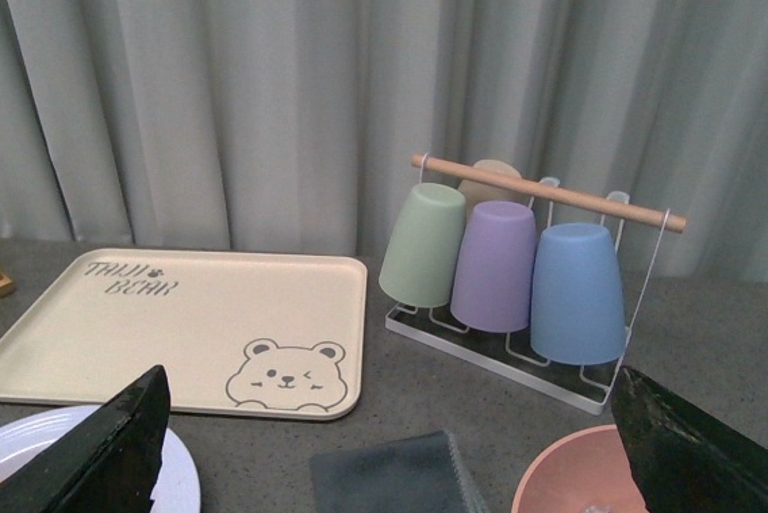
how much left or right till im lined up with the grey cloth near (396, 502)
1: right by 1.5 inches 2: left by 1.5 inches
Answer:
1
As seen by the hand camera, should the hand move up or down to line up on the grey cloth?
1: up 2: down
Answer:
2
How much should the hand move in the plane at right angles to the fingers to point right at the pink bowl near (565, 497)?
1: left by 5.6 inches; down by 9.5 inches 2: right by 5.6 inches; down by 9.5 inches 3: right by 5.6 inches; up by 9.5 inches 4: left by 5.6 inches; up by 9.5 inches
Answer:
2
